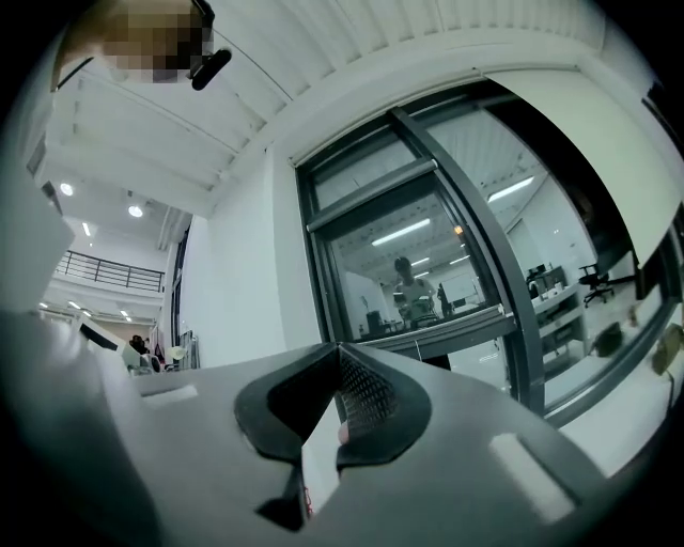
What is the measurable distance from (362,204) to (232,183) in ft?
4.305

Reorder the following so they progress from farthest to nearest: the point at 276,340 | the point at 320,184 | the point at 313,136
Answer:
1. the point at 320,184
2. the point at 313,136
3. the point at 276,340

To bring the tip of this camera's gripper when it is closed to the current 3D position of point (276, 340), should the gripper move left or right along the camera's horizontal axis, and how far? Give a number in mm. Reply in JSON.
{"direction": "left", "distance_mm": 254}

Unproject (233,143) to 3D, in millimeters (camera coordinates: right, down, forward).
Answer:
(-973, -1131, 1087)

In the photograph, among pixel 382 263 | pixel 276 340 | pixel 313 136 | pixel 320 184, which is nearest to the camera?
pixel 276 340

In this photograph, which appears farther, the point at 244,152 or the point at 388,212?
the point at 244,152

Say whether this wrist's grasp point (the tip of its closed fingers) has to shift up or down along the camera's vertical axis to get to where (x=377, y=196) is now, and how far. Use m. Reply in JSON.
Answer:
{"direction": "up", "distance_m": 0.408}

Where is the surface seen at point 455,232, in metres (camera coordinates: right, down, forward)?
(0.507, -0.154, 0.610)

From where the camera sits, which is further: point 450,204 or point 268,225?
point 268,225

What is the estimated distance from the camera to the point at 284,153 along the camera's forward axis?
3.569 ft

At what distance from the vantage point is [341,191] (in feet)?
3.676

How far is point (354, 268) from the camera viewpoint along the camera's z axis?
83.8 cm

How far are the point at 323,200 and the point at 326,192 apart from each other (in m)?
0.067

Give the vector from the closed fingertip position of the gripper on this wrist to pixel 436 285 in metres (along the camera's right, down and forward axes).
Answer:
(0.415, 0.025, 0.514)

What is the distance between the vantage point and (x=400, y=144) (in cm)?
93.8

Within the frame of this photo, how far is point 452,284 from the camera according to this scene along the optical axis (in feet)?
1.924

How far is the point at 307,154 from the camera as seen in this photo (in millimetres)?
1105

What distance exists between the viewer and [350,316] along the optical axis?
796mm

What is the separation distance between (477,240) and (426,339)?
1.407ft

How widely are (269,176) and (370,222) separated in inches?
27.45

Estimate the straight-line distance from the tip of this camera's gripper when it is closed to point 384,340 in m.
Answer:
0.624

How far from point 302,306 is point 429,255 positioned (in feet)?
2.027

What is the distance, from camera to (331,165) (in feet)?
3.879

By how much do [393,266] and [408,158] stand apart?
0.757 m

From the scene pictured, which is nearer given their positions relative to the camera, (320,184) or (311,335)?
(311,335)

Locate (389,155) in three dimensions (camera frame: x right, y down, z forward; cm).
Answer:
(34.6, -78.8, 97.1)

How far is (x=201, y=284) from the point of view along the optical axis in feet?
3.991
